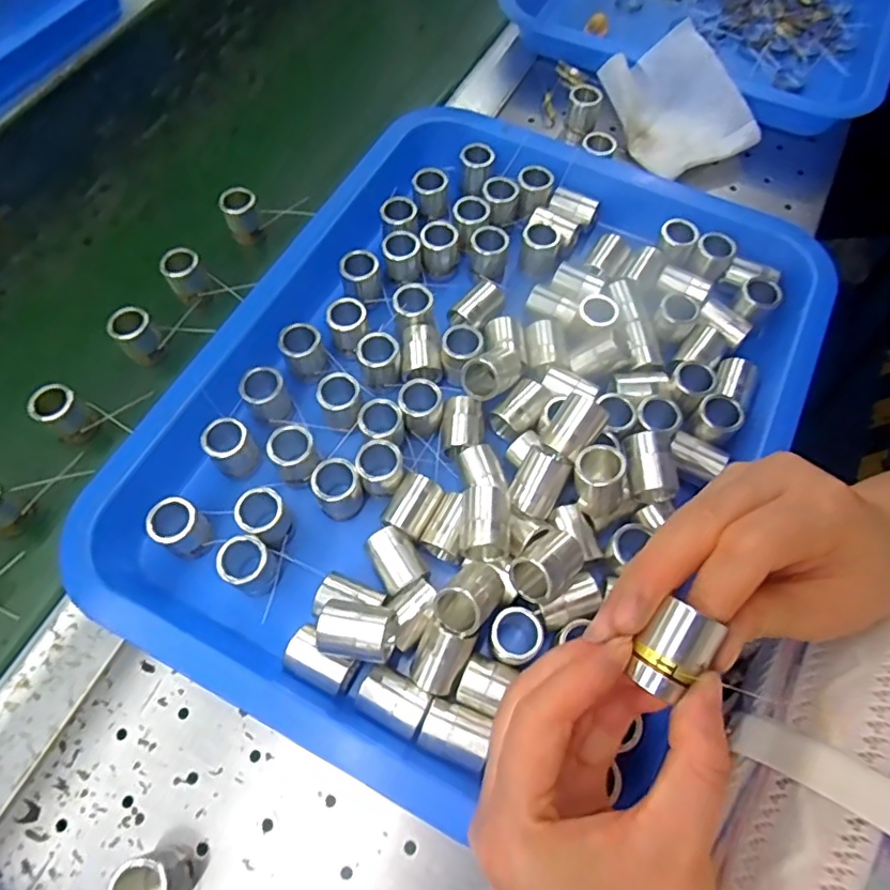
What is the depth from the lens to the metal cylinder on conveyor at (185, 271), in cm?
38.6
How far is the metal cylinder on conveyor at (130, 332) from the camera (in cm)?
36.7
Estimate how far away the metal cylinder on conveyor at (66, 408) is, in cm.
34.3
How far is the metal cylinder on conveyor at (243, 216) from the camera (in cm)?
41.0
